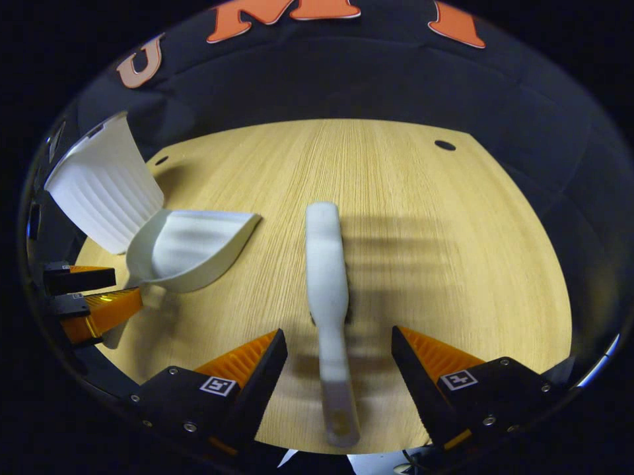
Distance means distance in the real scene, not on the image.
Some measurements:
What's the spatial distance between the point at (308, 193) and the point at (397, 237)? about 14.2 centimeters
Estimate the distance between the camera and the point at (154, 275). about 22.8 centimeters
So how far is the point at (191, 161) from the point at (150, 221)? about 23.5 centimeters
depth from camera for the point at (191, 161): about 41.5 centimeters
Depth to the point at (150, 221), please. about 26.4 centimeters
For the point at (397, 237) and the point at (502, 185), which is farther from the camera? the point at (502, 185)
